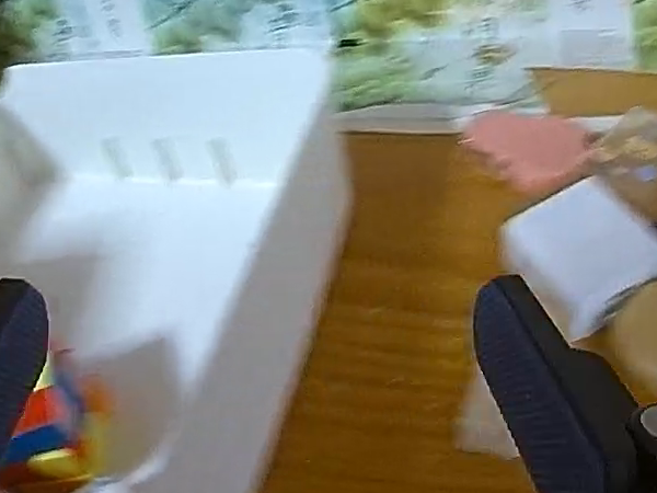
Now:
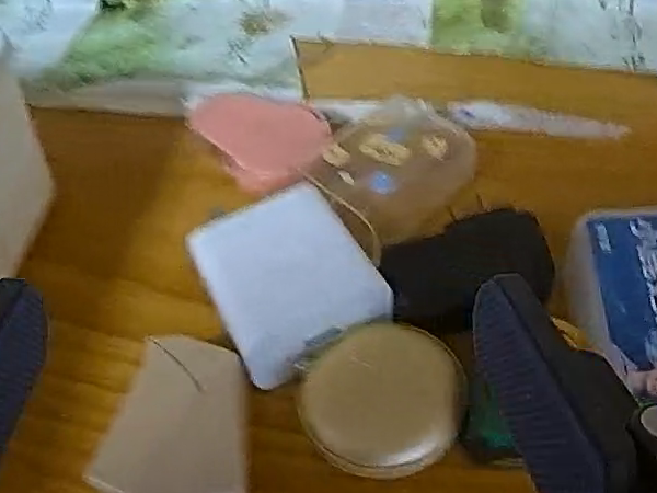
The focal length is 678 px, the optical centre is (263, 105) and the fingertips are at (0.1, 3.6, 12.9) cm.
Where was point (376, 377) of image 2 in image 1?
out of view
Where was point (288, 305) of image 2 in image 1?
[600, 269]
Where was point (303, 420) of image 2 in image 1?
[615, 358]
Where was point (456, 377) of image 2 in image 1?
out of view
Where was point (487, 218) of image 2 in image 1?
out of view
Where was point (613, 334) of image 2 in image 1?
out of view
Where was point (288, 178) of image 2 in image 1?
[566, 175]
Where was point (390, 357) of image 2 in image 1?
out of view
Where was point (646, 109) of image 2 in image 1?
out of view
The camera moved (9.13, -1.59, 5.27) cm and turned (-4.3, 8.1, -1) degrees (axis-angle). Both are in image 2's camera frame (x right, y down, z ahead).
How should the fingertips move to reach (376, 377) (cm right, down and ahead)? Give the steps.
Same point in image 1: out of view, so can't triangulate
Depth: about 20.1 cm
Right of the camera: about 3.6 cm
Down from the camera: about 8.7 cm
From the fingertips = (right, down, depth) - fingertips = (3.6, 8.7, 20.1) - (0.1, 3.6, 12.9) = (3.5, 5.1, 7.2) cm
Would the fingertips close on that exact spot? no
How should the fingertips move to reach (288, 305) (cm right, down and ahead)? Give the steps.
Same point in image 1: (600, 269)
Lens distortion: too large to triangulate
Depth: about 21.4 cm
Right of the camera: about 0.8 cm
Down from the camera: about 6.5 cm
From the fingertips = (right, down, depth) - fingertips = (0.8, 6.5, 21.4) - (0.1, 3.6, 12.9) = (0.7, 2.9, 8.5) cm
Would the fingertips close on that exact spot? no
